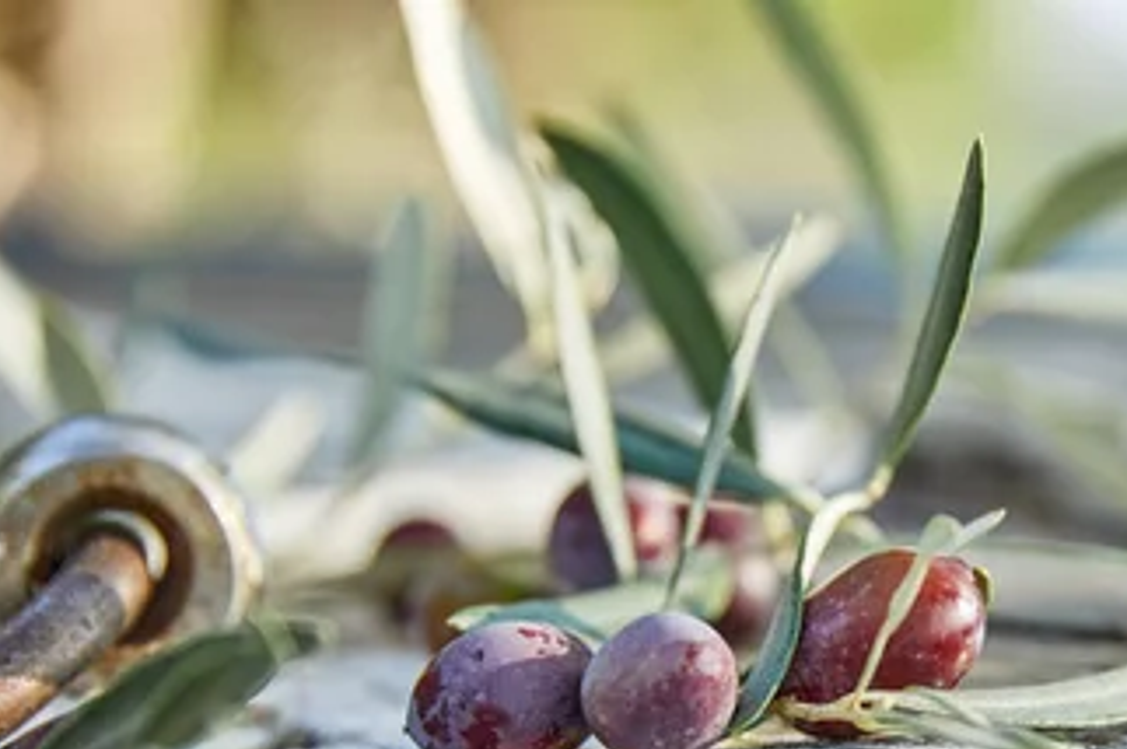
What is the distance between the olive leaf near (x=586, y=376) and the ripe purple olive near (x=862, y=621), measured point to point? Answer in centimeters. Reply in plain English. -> distance from the olive leaf near (x=586, y=376) to the ripe purple olive near (x=862, y=621) is roughly 4.6 cm
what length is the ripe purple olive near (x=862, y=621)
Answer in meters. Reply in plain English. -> The maximum extent of the ripe purple olive near (x=862, y=621) is roughly 0.021 m.
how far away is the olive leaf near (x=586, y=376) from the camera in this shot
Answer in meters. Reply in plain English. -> The distance from the camera to the olive leaf near (x=586, y=376) is 0.387 m.
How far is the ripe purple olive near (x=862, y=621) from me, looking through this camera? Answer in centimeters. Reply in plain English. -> The range from the camera to the ripe purple olive near (x=862, y=621) is 36.1 cm.
